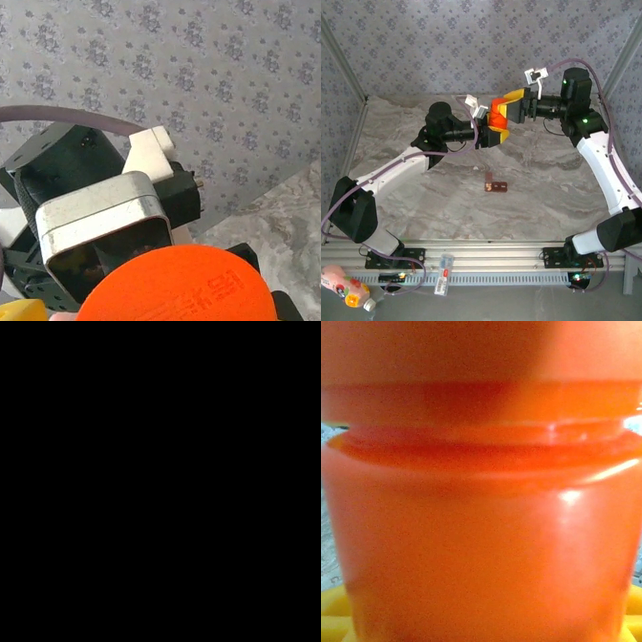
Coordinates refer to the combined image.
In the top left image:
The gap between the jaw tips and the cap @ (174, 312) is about 10 millimetres.
